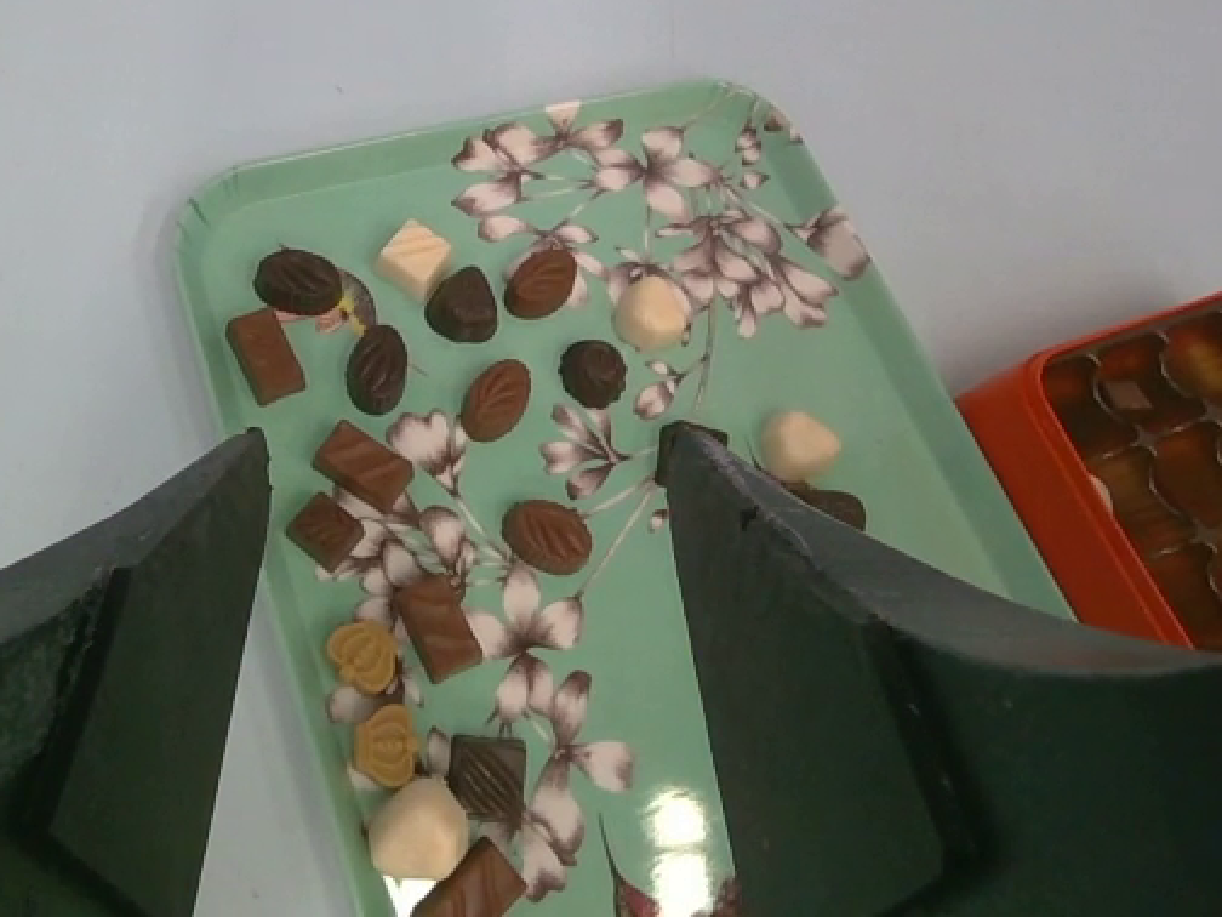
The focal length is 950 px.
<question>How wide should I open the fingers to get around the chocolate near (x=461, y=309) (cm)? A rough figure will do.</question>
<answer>In reality, the chocolate near (x=461, y=309) is 3 centimeters wide.</answer>
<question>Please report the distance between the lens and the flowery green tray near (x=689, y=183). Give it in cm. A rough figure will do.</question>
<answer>Looking through the camera, the flowery green tray near (x=689, y=183) is about 46 centimeters away.</answer>
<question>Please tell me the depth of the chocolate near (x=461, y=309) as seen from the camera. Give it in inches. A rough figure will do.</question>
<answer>The depth of the chocolate near (x=461, y=309) is 15 inches.</answer>
